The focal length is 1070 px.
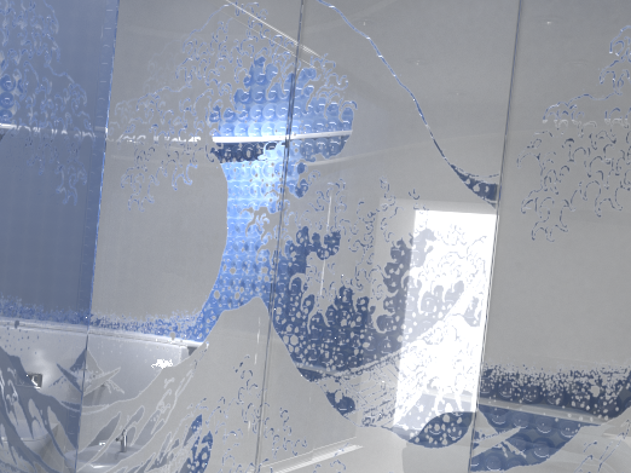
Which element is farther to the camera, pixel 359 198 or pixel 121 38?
pixel 121 38

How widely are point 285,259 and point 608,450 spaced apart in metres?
1.42

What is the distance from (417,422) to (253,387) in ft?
2.27

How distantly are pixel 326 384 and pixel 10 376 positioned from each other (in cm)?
128

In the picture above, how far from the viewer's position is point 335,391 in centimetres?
427

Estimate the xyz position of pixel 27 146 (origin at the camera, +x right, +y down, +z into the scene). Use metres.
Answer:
(-1.16, -0.36, 4.24)

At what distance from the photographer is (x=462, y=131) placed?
4.17 m

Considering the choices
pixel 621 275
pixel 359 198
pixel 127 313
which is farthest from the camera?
pixel 127 313

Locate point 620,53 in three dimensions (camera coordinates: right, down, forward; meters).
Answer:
(1.07, -0.64, 4.00)

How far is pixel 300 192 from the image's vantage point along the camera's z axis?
14.4 feet

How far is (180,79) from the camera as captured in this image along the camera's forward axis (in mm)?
4592

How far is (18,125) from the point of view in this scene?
13.7ft

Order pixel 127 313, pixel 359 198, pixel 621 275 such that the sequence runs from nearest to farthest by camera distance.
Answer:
pixel 621 275, pixel 359 198, pixel 127 313

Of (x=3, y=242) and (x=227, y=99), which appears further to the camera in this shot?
(x=227, y=99)

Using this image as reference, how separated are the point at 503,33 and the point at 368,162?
27.0 inches

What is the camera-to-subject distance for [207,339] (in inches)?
176

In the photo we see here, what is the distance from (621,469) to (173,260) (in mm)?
1953

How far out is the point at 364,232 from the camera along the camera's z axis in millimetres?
4273

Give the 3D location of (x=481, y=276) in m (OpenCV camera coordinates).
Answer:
(0.62, 0.15, 4.10)

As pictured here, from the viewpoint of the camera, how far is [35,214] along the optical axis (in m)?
4.33

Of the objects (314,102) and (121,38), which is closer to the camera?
(314,102)

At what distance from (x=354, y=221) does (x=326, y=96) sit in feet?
1.71

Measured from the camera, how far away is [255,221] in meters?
4.42
